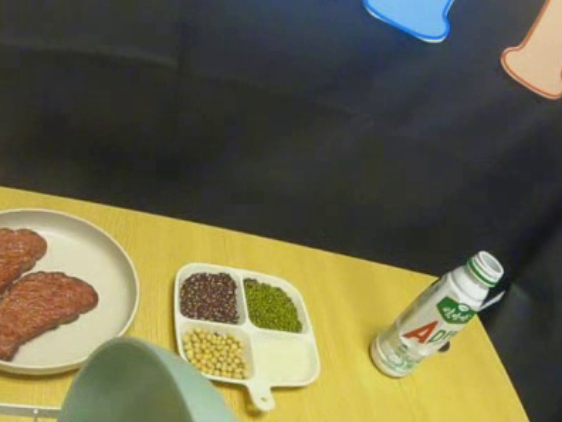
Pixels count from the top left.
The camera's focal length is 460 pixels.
- farther one between the steak plate near x=34, y=291 and the bottle near x=437, y=313: the bottle
- shallower of the compartment tray near x=247, y=327 and the surface at x=77, y=345: the surface at x=77, y=345
- depth order the surface at x=0, y=364 vs the surface at x=146, y=172 - farther: the surface at x=146, y=172
- nearer the camera, the surface at x=226, y=76 or the surface at x=395, y=284: the surface at x=226, y=76
- the surface at x=540, y=43 observed depth: 25 inches
